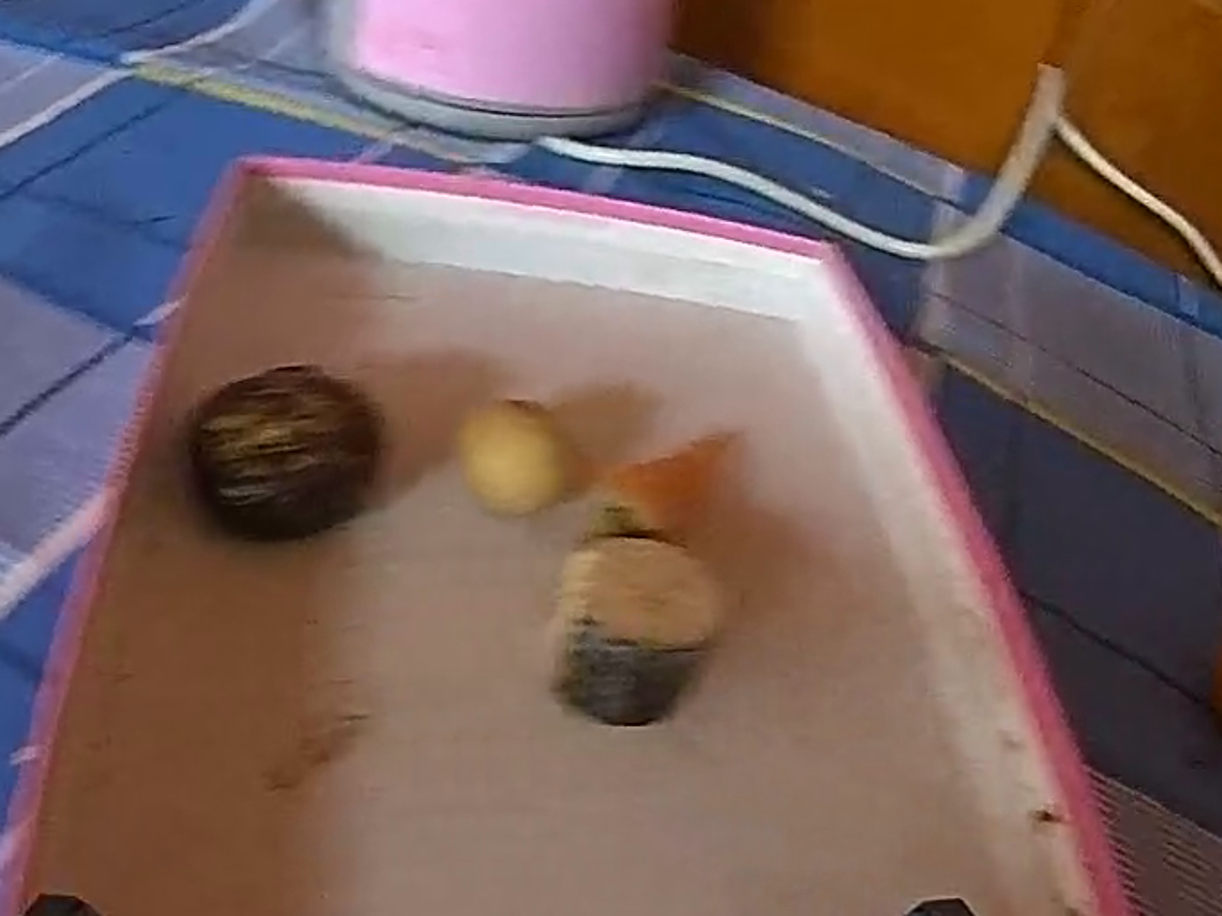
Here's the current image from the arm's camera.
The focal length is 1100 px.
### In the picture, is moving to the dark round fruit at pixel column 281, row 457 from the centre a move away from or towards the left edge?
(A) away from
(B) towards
B

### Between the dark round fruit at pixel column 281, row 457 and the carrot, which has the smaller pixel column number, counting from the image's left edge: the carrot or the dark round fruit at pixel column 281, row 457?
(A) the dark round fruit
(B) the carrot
A

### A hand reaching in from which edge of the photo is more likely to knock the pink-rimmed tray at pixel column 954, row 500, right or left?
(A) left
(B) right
B

